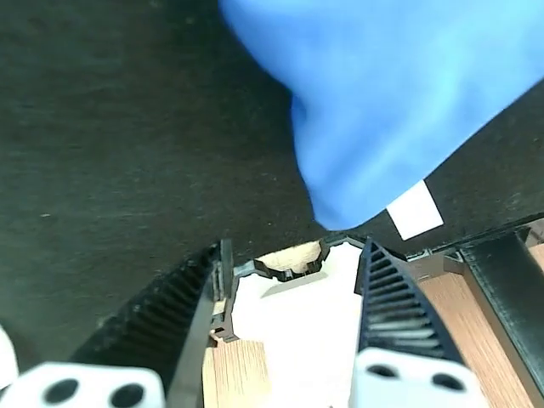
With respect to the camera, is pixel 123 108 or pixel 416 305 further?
pixel 123 108

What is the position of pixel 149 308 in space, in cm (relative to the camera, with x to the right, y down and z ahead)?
(-2.8, 2.7, 9.6)

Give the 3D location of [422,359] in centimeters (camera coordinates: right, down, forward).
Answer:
(3.2, 3.2, 7.8)

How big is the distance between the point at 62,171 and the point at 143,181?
33mm

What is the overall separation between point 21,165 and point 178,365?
0.119 meters

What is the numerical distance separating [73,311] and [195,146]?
15.8 centimetres

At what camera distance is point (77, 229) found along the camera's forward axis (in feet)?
0.640

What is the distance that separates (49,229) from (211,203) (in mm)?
79

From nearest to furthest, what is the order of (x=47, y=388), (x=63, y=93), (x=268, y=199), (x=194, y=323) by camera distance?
1. (x=47, y=388)
2. (x=194, y=323)
3. (x=63, y=93)
4. (x=268, y=199)

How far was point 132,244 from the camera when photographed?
0.701ft

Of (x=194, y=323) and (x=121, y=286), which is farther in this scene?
(x=121, y=286)

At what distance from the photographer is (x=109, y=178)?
0.570ft

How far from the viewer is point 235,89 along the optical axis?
14.7 cm

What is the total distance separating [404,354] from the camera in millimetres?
80

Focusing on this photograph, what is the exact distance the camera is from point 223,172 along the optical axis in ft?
0.610

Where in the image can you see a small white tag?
(414, 210)

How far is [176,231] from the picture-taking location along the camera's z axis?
0.213m

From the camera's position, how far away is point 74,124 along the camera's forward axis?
14.8cm
